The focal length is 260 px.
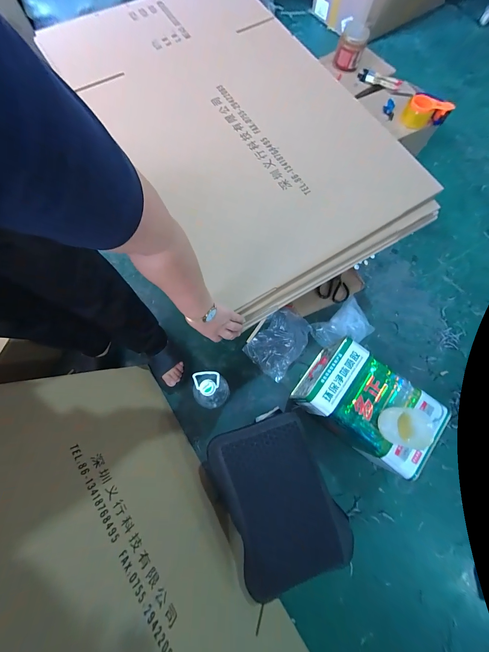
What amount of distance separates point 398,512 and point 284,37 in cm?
158.3

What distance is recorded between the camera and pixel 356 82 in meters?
1.046

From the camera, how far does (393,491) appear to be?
869 mm

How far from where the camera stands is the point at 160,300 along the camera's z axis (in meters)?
1.047

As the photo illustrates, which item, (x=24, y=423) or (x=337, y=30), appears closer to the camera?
(x=24, y=423)

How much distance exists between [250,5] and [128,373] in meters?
1.278

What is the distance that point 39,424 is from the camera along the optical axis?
1.707 ft

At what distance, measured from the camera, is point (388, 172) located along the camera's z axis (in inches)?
27.42

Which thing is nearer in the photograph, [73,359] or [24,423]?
[24,423]

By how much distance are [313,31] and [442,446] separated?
91.00 inches

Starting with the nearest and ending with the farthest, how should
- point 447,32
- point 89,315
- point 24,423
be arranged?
point 24,423
point 89,315
point 447,32

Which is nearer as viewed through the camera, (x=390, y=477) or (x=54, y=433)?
(x=54, y=433)

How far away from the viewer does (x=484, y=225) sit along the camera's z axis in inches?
43.96

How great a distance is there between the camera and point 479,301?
103.1 centimetres

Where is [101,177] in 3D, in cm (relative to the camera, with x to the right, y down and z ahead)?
(-11.6, -12.1, 20.8)

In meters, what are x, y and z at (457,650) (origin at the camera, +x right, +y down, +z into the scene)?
(0.639, 0.973, 0.767)

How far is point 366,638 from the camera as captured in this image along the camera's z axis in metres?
0.745

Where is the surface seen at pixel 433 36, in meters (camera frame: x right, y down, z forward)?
(1.030, -1.575, 1.394)

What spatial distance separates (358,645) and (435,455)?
61.7cm

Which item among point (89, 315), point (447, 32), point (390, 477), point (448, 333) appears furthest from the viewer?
point (447, 32)

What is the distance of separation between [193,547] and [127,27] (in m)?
1.575

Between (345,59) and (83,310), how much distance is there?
4.443 ft

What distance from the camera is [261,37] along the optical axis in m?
0.833
